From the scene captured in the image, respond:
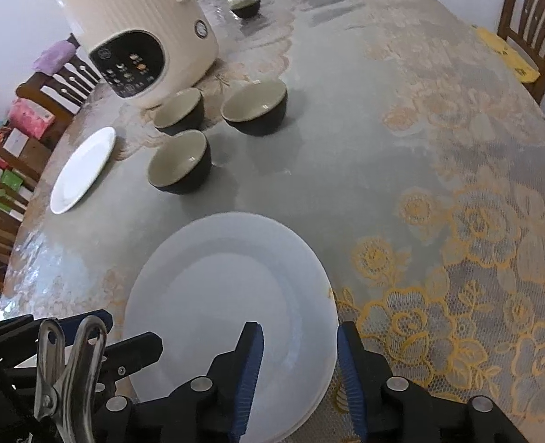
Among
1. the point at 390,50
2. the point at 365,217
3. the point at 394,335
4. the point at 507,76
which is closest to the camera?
the point at 394,335

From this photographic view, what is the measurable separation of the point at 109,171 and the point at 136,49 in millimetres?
157

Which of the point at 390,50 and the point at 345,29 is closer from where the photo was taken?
the point at 390,50

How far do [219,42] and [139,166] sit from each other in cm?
28.3

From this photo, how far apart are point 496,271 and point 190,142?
0.843 ft

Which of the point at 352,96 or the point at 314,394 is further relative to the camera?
the point at 352,96

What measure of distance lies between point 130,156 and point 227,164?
0.16 metres

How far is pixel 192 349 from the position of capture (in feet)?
0.46

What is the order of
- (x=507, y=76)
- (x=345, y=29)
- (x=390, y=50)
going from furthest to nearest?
1. (x=345, y=29)
2. (x=390, y=50)
3. (x=507, y=76)

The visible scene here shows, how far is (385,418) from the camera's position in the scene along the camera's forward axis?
57mm

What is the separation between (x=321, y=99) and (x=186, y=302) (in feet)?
0.70

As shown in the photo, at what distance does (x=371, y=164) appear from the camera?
20.1cm

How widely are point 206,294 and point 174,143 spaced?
156 mm

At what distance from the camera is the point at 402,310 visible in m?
0.14

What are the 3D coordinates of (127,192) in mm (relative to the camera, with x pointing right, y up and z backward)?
(-161, 36, -288)

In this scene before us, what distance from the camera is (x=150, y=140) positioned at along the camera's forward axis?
323 mm

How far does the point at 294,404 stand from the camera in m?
0.11

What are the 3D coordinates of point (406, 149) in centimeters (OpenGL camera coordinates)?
(10.0, 5.8, -19.8)

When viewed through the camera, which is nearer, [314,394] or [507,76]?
[314,394]

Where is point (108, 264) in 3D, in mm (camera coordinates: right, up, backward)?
(-161, -37, -246)

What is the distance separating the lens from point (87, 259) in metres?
0.26

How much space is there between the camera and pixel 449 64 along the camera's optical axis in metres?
0.23

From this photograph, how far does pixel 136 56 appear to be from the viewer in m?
0.28
